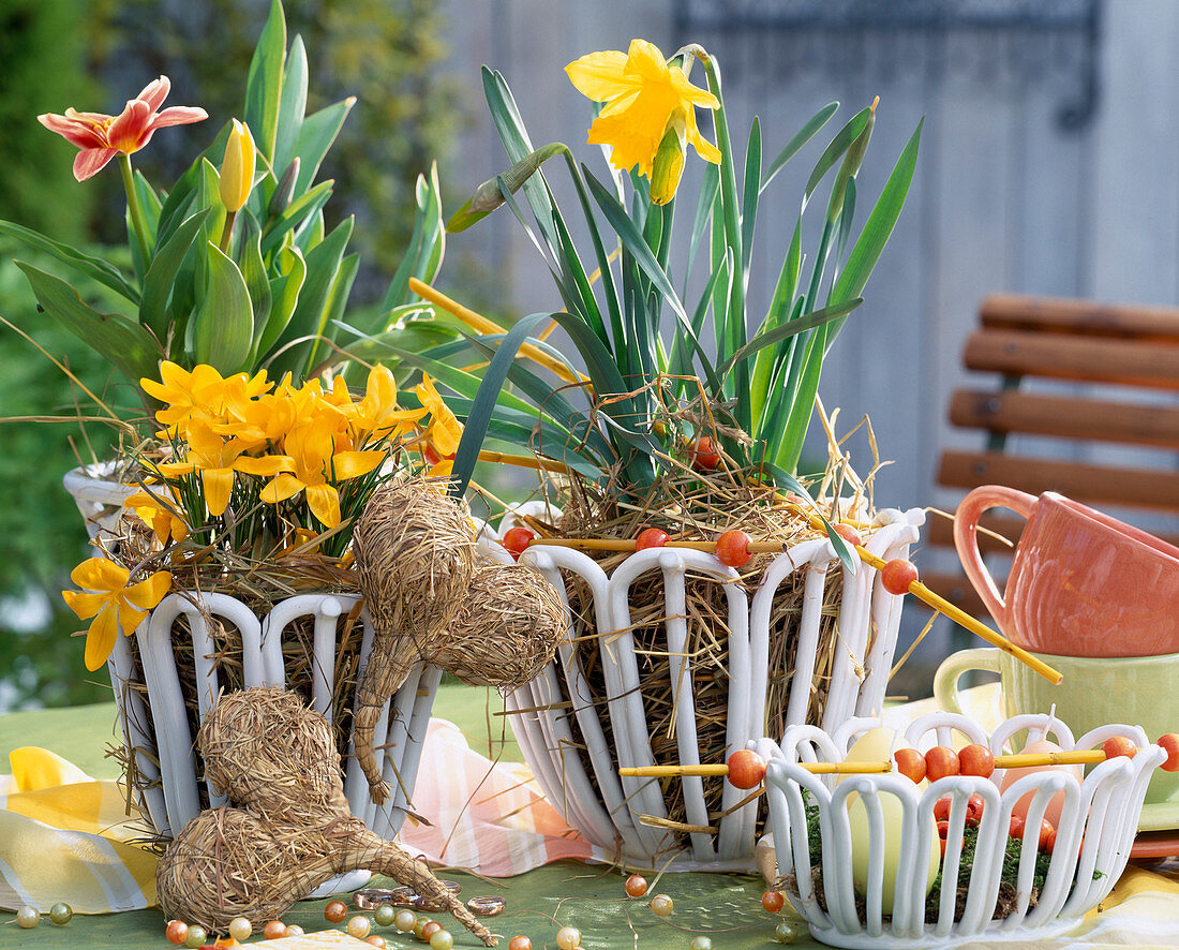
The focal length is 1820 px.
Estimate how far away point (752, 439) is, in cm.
80.8
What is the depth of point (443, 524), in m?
0.70
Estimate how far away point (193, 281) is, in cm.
85.2
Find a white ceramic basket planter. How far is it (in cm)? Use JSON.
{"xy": [746, 689], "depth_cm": 76.5}
